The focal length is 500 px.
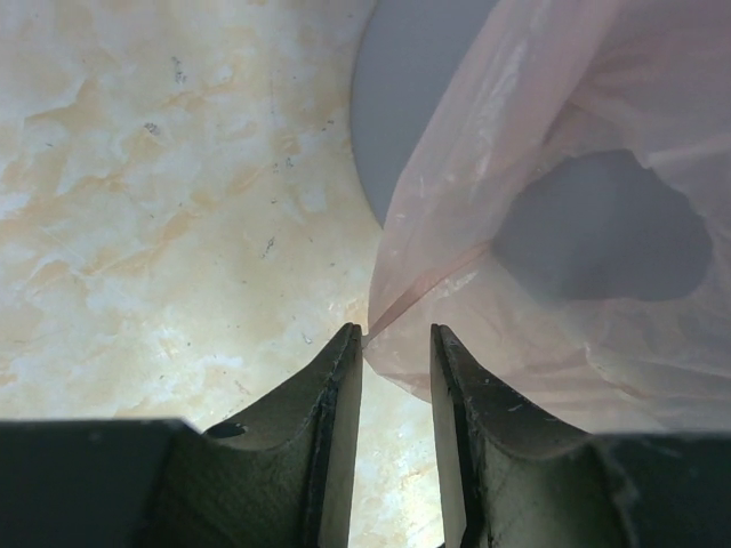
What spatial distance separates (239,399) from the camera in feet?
0.80

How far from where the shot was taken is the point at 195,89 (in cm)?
20.9

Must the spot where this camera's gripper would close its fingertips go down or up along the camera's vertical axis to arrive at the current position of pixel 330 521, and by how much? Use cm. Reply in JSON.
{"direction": "down", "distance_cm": 2.3}

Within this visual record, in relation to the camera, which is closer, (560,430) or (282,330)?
(560,430)

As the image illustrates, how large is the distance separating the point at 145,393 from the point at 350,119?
158 millimetres

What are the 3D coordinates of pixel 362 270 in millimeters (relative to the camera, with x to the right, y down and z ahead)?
(-1, -2, 260)

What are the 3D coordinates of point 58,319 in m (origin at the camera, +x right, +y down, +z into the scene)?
(-0.123, 0.018, 0.204)

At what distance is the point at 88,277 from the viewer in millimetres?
206

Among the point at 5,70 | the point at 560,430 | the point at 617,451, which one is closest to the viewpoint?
the point at 617,451

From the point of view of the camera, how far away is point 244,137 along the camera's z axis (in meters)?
0.22

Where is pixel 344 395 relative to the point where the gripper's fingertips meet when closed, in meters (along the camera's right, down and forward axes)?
(-0.013, 0.006, -0.046)

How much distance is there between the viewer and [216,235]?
225mm

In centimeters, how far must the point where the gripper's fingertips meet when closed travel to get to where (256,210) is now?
11.1

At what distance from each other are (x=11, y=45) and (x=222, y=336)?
0.14 m

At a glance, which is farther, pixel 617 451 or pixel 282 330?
pixel 282 330

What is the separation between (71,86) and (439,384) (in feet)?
0.58

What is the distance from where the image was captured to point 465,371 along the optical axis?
104mm

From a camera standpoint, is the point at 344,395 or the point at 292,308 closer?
the point at 344,395

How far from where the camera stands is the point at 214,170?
0.22 metres

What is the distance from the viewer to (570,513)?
38mm

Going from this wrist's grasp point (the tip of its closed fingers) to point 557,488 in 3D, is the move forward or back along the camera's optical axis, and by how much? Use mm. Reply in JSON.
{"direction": "back", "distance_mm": 108}

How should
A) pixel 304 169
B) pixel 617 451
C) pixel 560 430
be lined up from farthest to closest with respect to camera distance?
pixel 304 169 → pixel 560 430 → pixel 617 451

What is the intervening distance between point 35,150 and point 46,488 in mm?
198

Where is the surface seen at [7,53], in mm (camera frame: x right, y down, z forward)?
(-127, -78, 181)

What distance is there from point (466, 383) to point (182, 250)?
161 mm

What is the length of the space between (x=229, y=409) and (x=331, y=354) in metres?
0.15

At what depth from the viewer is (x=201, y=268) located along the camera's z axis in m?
0.23
